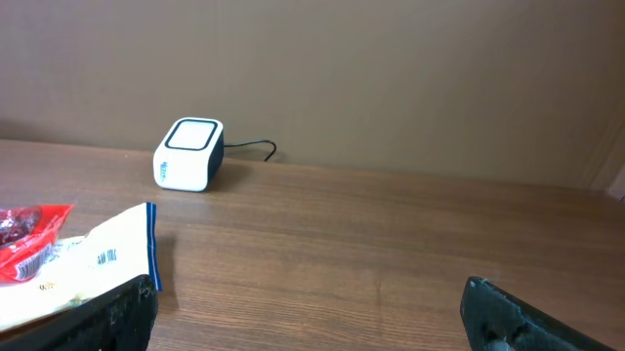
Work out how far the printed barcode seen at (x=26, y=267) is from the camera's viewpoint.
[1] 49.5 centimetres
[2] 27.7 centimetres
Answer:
[2] 27.7 centimetres
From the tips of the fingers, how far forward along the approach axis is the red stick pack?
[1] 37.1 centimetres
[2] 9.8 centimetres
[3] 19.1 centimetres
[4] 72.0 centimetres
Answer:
[3] 19.1 centimetres
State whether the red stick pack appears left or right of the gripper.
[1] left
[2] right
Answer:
[1] left
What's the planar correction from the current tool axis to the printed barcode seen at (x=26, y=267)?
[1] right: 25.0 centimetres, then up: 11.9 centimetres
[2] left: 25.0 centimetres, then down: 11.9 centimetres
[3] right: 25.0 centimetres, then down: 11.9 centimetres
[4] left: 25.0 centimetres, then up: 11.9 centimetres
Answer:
[2] left: 25.0 centimetres, then down: 11.9 centimetres
